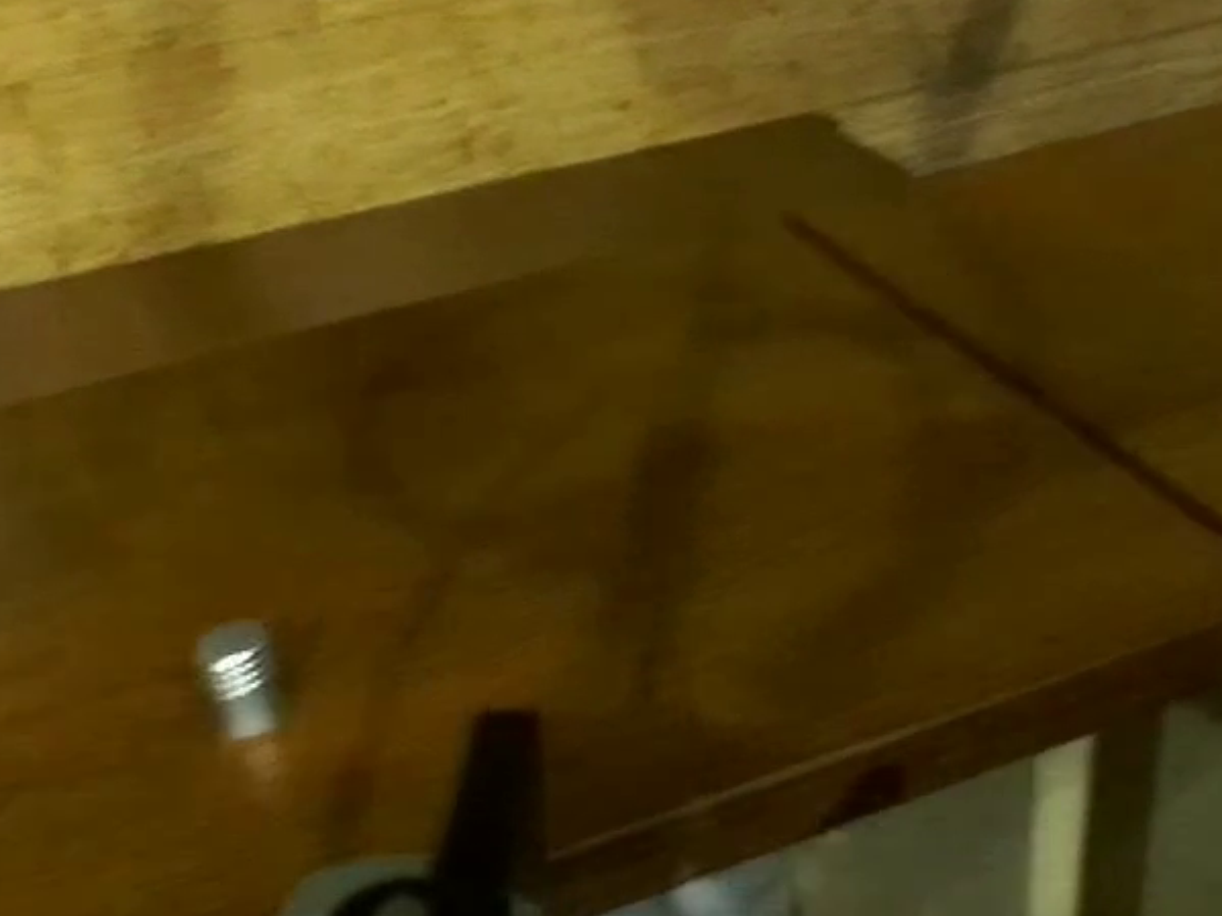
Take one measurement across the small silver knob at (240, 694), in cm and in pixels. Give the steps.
Actual span ≈ 2.1 cm
Endpoints: (227, 623), (249, 737)
Span in the image = √((249 - 227)² + (737 - 623)²) = 116 px
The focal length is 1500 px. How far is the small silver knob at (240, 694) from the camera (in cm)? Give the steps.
Depth = focal length × actual span / span in the image = 1500 × 2.1 / 116 = 27.2 cm
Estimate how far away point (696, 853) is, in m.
0.242
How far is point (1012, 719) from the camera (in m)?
0.254
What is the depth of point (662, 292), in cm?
39.9
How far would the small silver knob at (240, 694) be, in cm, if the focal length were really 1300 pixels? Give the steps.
Depth = focal length × actual span / span in the image = 1300 × 2.1 / 116 = 23.5 cm
